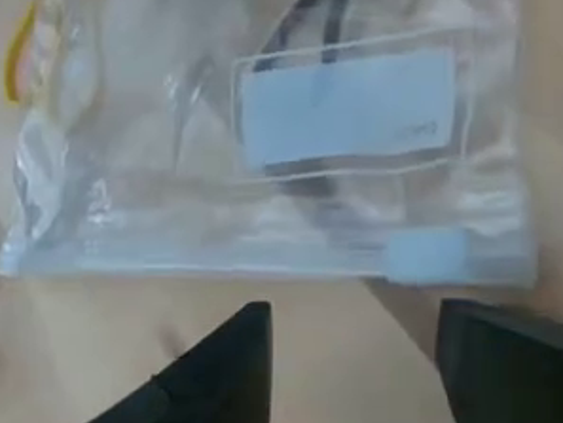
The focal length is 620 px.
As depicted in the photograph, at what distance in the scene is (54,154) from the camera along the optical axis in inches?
8.02

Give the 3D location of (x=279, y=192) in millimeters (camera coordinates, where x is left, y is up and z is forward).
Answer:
(0, 4, 140)

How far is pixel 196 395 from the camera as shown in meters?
0.071

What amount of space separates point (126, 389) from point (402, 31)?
0.376 feet

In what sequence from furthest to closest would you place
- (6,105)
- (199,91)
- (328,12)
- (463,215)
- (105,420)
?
(6,105), (199,91), (328,12), (463,215), (105,420)

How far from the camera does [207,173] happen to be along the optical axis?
6.13 inches

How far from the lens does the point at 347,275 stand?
0.125m

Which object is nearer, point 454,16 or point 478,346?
point 478,346

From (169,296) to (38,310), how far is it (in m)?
0.063

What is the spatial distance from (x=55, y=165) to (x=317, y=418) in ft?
0.411

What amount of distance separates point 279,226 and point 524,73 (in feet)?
0.197

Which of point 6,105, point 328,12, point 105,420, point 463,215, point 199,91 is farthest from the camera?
point 6,105

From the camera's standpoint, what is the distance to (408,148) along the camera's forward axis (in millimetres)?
120

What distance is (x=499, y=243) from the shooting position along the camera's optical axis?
106mm

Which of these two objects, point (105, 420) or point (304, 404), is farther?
point (304, 404)

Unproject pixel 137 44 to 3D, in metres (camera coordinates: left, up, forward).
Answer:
(0.042, 0.049, 0.182)

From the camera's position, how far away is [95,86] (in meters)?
0.194

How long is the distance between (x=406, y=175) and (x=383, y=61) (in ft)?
0.083

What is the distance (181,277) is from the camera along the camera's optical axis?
15.7 centimetres

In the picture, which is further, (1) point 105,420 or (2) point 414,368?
(2) point 414,368

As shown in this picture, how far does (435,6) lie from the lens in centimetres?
12.1

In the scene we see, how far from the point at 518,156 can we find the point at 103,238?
0.395ft

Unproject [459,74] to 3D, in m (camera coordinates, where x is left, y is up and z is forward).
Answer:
(-0.034, 0.026, 0.115)
